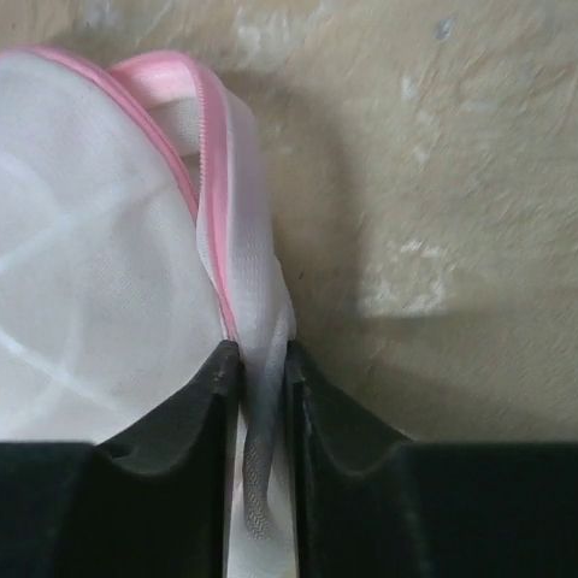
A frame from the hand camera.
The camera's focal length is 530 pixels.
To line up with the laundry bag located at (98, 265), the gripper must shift left.
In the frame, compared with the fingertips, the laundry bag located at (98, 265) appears higher.
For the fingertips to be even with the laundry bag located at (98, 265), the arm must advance 2.0 centimeters.
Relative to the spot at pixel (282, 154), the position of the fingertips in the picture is lower.
